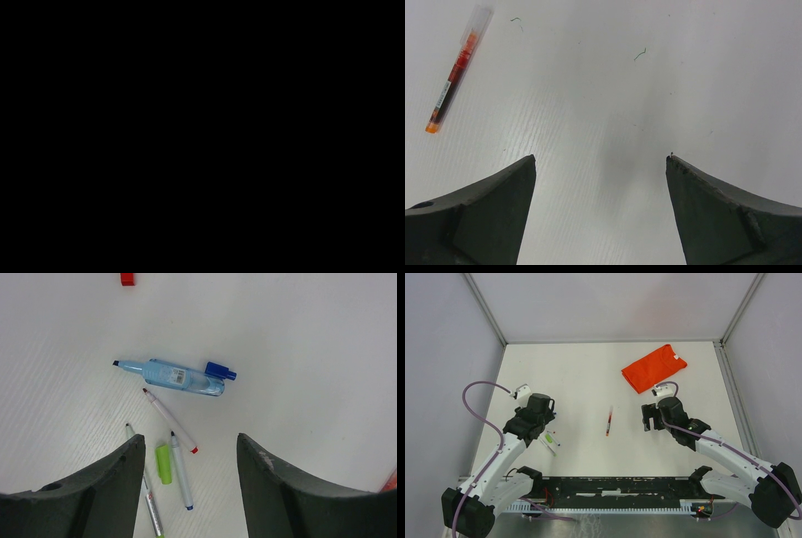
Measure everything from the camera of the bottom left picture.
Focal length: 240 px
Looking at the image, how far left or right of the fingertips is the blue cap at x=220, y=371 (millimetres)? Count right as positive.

31

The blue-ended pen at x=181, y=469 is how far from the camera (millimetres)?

263

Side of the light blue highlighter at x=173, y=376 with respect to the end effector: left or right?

left

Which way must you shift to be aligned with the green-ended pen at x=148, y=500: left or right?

left

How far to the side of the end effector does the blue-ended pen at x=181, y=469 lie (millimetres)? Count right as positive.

-11

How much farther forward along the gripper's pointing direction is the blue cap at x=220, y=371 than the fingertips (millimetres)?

115

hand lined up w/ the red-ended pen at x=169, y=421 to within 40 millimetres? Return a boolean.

False

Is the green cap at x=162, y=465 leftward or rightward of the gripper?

left

